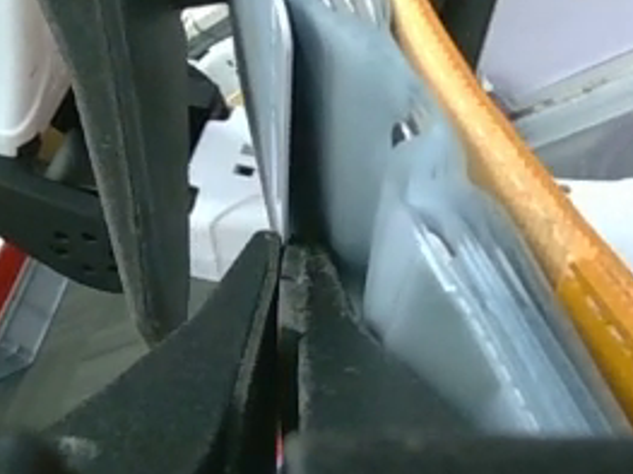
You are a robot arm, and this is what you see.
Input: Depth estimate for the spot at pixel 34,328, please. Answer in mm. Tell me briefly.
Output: About 3589 mm from the camera.
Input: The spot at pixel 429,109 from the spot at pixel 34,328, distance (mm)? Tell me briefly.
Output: Roughly 3638 mm in a straight line.
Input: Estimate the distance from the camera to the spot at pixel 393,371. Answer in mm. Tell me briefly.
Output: Looks like 95 mm.
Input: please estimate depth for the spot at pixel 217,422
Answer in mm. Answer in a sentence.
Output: The spot at pixel 217,422 sits about 83 mm away.
